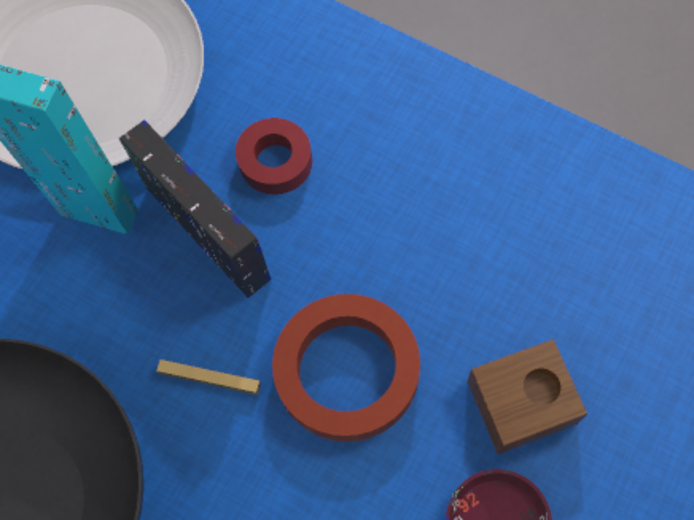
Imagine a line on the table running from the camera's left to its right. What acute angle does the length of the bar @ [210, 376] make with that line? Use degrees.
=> 14 deg
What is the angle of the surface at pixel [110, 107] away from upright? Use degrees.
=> 90 deg
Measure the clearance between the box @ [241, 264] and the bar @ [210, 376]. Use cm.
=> 6.7 cm
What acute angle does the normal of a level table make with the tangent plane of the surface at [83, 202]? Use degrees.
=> 0 deg
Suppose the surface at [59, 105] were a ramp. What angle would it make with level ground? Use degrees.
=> 90 deg
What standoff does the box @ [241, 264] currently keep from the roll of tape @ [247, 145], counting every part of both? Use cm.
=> 4.1 cm
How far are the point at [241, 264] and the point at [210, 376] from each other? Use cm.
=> 9.3 cm
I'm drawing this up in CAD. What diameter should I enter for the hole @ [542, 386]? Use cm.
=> 2.8 cm
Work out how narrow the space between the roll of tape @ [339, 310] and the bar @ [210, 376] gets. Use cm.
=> 1.2 cm
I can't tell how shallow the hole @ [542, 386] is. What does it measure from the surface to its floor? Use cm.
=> 1.2 cm
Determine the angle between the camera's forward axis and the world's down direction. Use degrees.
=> 23 deg
